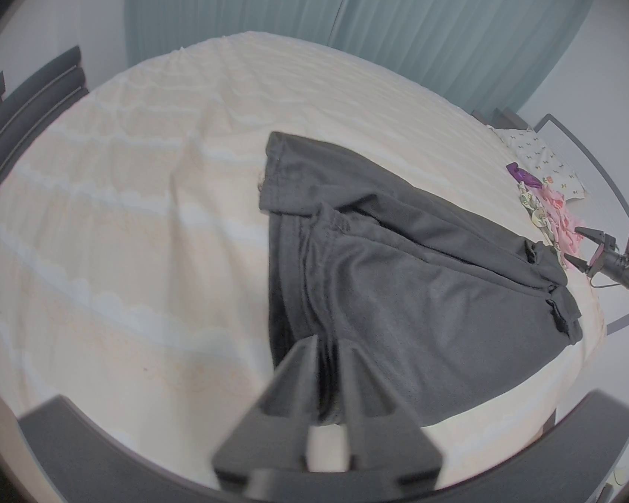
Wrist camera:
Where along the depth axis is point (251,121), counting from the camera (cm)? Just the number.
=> 19.5
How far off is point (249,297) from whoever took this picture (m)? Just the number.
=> 0.111
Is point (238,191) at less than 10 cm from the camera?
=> No.
